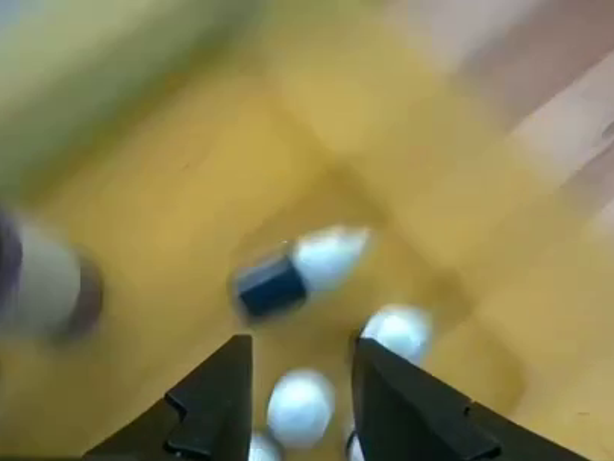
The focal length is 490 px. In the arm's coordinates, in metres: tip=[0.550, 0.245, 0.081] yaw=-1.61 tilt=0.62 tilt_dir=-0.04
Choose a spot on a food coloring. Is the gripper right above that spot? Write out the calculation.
Food coloring: at (299, 407)
Where the gripper would land: (297, 379)
Error right in the picture ≈ 0.000 m
Error up in the picture ≈ -0.009 m
Picture right, in the arm's axes = (cos(yaw), sin(yaw)) = (cos(-1.61), sin(-1.61)) = (-0.039, -0.999)
Picture up, in the arm's axes = (-sin(yaw), cos(yaw)) = (0.999, -0.039)
Move = error right × picture right + error up × picture up = 0.000 × (-0.039, -0.999) + (-0.009) × (0.999, -0.039) = (-0.009, 0.000) m
New position = tip + move = (0.550, 0.245) + (-0.009, 0.000) = (0.541, 0.245) m
Distance to move = √((-0.009)² + 0.000²) = 0.009 m
Lined up (within 0.02 m)? 0.009 < 0.02, so yes
